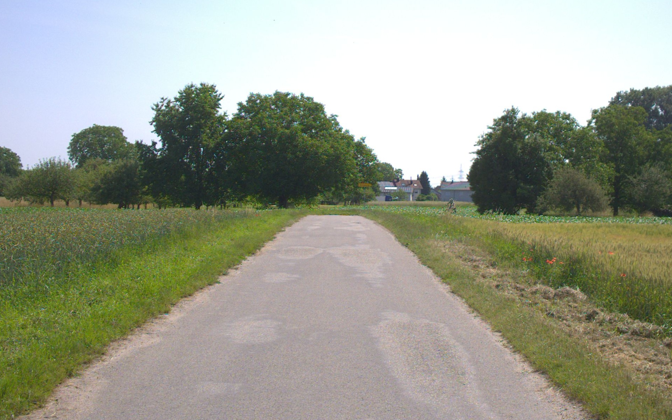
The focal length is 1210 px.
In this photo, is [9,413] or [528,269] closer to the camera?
[9,413]

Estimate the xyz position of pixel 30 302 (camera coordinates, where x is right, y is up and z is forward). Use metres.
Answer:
(-3.65, -1.10, 14.46)

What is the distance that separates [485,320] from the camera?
1450cm

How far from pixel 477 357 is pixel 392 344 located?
112 cm

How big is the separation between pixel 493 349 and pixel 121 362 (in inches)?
143

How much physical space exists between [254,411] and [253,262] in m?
16.2

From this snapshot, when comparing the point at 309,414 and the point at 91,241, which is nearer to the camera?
the point at 309,414

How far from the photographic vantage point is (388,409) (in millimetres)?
8534

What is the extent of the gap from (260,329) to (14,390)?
201 inches

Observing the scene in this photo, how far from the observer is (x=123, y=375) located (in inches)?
400

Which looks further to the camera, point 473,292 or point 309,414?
point 473,292

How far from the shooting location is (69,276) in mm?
17489

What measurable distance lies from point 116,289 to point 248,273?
6.06 metres

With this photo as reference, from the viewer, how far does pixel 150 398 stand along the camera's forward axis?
8.97 metres

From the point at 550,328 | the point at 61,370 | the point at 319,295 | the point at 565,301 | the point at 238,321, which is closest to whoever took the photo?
the point at 61,370

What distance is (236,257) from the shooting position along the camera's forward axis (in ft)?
77.9

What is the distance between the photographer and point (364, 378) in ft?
32.5

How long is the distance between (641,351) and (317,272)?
10.7 metres

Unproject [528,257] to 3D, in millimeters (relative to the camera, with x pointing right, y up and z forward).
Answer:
(3504, -860, 22081)

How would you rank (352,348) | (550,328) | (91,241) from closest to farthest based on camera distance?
(352,348), (550,328), (91,241)

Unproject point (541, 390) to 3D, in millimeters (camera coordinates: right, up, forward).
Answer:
(1632, -1423, 9633)

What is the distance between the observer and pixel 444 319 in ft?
47.8

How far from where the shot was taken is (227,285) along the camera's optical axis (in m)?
19.2
